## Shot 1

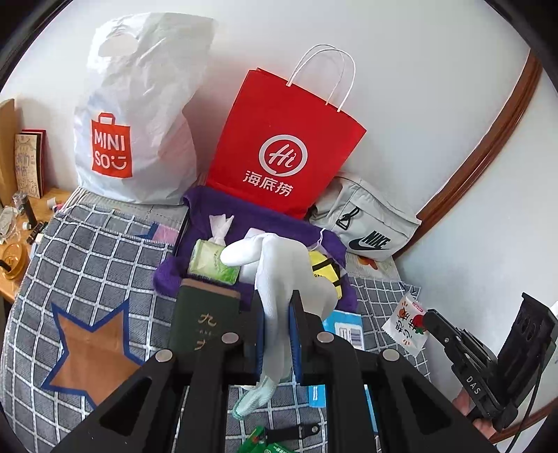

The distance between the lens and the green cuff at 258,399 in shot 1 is 10 centimetres.
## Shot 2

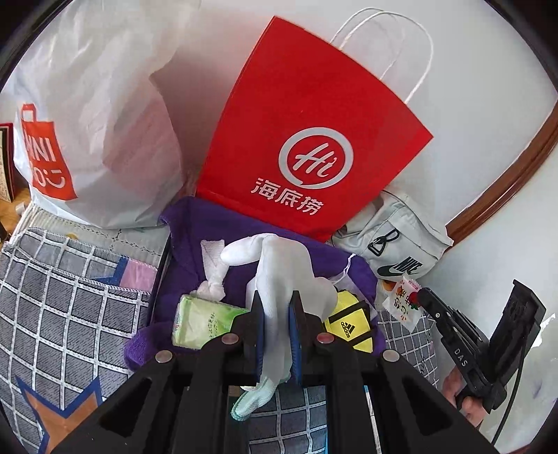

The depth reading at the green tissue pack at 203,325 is 19 centimetres.
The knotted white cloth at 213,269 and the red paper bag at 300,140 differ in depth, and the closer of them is the red paper bag.
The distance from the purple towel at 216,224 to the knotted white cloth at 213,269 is 6 centimetres.
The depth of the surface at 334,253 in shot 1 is 47 centimetres.
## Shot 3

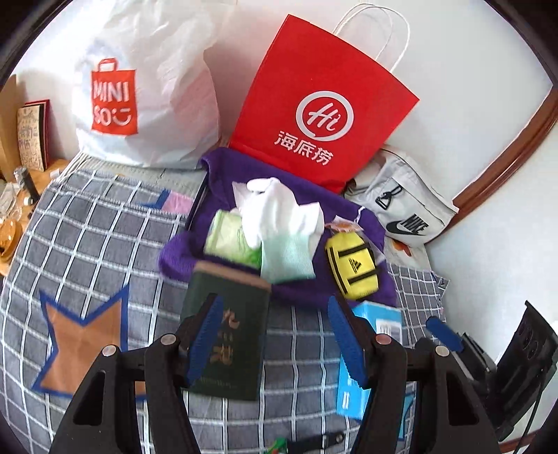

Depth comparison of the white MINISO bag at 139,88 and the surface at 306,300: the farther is the surface at 306,300.
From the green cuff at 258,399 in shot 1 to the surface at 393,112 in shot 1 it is 59 centimetres.
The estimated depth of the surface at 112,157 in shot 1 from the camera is 22 centimetres.
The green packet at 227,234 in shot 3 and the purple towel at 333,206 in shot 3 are 23 centimetres apart.
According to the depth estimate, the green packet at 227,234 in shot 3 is 24 centimetres from the camera.
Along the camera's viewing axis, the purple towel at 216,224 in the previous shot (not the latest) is 28 centimetres out.
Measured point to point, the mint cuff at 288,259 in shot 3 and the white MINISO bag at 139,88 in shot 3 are 27 centimetres apart.
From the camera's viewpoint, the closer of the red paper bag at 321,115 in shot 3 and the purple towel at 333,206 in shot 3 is the red paper bag.
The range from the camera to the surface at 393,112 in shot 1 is 40 centimetres.
